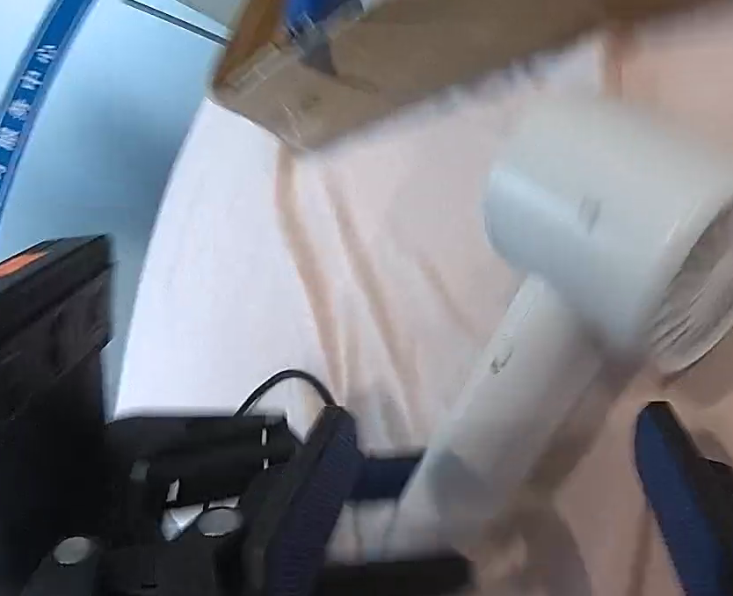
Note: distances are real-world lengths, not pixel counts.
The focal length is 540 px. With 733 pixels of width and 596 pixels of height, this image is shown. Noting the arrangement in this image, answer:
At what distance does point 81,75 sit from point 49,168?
0.853 ft

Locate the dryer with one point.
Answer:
(626, 233)

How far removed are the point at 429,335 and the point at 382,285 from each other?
0.040m

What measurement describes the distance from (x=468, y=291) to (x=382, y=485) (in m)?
0.077

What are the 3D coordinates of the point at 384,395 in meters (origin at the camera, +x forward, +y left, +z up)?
(0.216, -0.007, -0.039)

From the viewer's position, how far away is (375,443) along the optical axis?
21.3 cm

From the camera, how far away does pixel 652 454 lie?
0.092m

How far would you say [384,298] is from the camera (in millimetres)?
230

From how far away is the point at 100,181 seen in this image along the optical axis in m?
1.402

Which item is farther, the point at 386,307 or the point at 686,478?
the point at 386,307

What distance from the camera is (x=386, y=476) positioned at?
0.186 meters

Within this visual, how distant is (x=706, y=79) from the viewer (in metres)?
0.130

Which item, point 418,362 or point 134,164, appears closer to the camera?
point 418,362

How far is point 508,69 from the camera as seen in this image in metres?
0.195

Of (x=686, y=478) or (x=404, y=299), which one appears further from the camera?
(x=404, y=299)

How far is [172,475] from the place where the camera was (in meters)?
0.182

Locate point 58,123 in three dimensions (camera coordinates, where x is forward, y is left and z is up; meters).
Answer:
(1.252, 0.868, 0.442)

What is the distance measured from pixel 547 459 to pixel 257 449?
108mm
